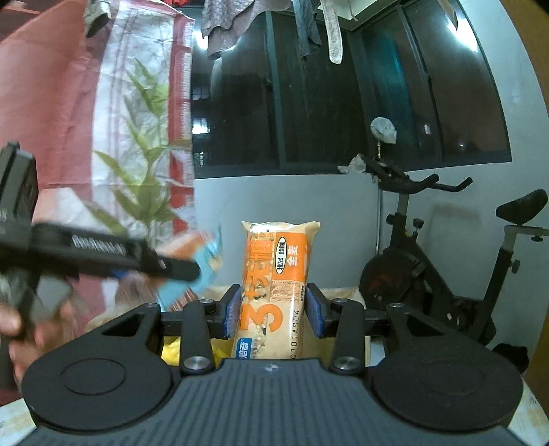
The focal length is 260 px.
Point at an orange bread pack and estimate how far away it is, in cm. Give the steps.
Location: (275, 292)
Endpoints: (241, 287), (304, 292)
Size in pixels = √((304 − 241)² + (292 − 287)²) = 63 px
True size ≈ 3.2 cm
Distance = focal length × true size / size in pixels = 260 × 3.2 / 63 = 13.2 cm
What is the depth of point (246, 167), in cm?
136.9
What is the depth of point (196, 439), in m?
0.032
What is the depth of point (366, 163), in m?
1.211
